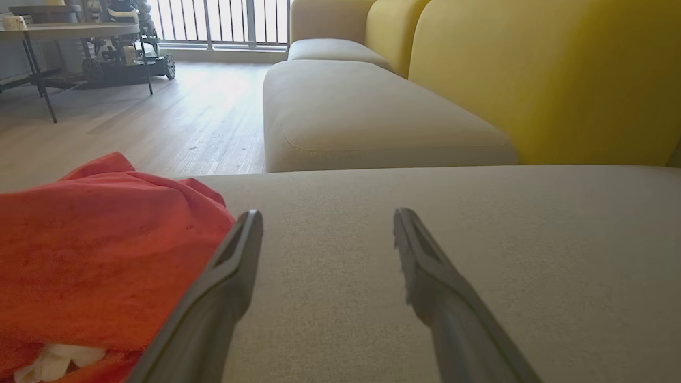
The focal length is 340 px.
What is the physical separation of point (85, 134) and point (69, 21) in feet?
3.87

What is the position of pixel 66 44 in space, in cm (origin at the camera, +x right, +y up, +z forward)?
(-194.0, 103.3, 214.2)

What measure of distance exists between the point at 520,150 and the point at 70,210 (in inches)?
34.21

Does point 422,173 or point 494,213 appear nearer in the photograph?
point 494,213

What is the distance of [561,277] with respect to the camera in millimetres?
310

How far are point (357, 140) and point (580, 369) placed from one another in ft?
1.79

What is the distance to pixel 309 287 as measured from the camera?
28.6 centimetres

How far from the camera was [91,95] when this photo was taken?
6.513ft

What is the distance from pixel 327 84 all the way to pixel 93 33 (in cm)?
150.1

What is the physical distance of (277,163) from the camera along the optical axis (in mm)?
717

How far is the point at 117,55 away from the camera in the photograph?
218.3 centimetres

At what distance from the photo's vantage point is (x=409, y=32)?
1.59m

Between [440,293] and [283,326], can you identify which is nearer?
[440,293]

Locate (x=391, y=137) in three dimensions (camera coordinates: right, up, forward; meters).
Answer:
(0.110, 0.119, 0.735)

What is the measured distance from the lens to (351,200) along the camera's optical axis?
0.41 meters

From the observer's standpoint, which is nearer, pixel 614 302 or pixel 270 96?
pixel 614 302

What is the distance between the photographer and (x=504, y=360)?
0.201 feet

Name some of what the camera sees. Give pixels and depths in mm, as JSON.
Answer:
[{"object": "garment", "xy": [39, 272], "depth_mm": 188}]
